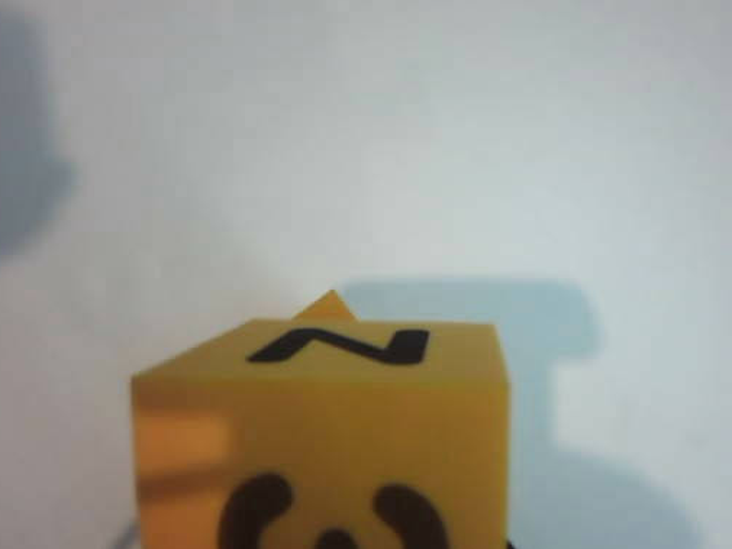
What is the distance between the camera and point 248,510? Approx. 3.4 inches
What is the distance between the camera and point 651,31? Approx. 9.2 inches
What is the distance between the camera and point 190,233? Approx. 8.8 inches
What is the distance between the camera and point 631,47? Approx. 9.1 inches
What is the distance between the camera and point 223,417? Approx. 3.4 inches
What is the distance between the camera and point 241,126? Approx. 9.1 inches
